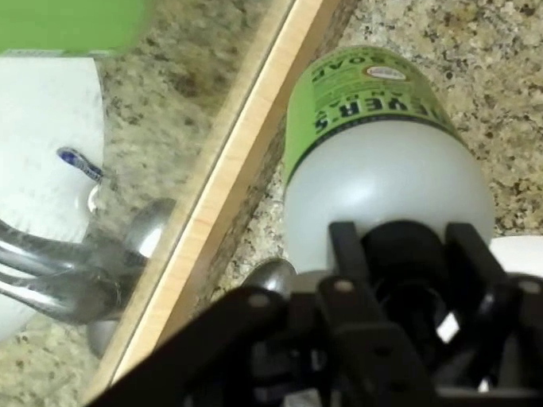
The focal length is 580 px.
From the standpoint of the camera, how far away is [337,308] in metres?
0.12

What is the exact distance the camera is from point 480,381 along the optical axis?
129 millimetres

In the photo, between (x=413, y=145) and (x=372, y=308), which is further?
(x=413, y=145)

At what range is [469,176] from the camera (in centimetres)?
17.2

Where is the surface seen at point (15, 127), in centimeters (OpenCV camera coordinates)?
(-23.5, -7.0, 55.0)

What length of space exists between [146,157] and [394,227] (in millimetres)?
401

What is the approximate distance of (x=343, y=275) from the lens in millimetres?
133

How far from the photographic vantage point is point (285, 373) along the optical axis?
120mm

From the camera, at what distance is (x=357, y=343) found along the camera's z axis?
9.8cm

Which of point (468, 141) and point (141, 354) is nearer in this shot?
point (141, 354)

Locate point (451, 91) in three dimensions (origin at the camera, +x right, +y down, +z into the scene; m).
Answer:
(0.148, -0.092, 0.470)

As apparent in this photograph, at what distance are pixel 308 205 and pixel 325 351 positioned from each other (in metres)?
0.07

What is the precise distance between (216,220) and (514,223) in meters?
0.25

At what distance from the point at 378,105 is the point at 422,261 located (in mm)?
63

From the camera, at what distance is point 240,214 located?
0.45 metres

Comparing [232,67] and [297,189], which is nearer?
[297,189]

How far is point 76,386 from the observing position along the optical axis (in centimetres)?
56.2
